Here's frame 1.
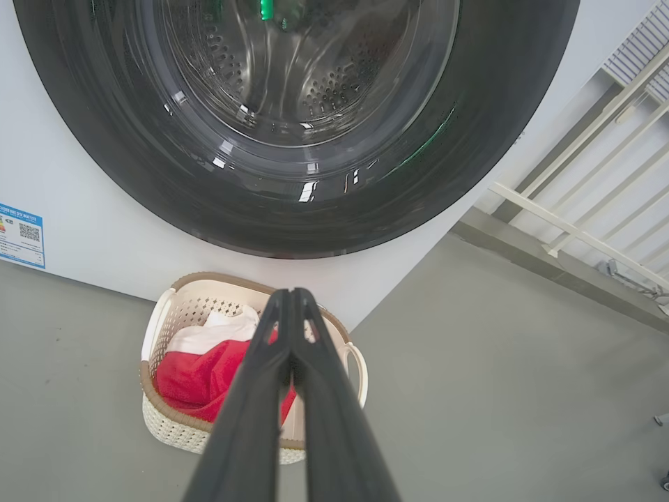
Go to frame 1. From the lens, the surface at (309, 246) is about 42 cm away.
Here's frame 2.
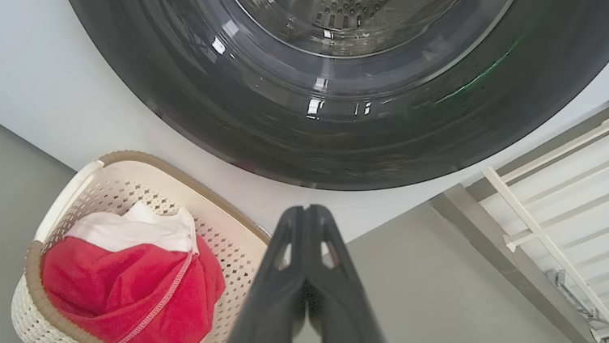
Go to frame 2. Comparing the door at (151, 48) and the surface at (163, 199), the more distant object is the surface at (163, 199).
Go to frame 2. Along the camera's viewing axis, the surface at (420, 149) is 40 cm out.
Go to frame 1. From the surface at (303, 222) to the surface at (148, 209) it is 19 cm.
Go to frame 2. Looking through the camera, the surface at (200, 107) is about 39 cm away.
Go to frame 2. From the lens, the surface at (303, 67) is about 41 cm away.
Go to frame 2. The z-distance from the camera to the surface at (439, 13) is 36 cm.
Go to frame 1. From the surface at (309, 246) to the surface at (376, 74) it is 21 cm.
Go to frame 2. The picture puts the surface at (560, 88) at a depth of 34 cm.
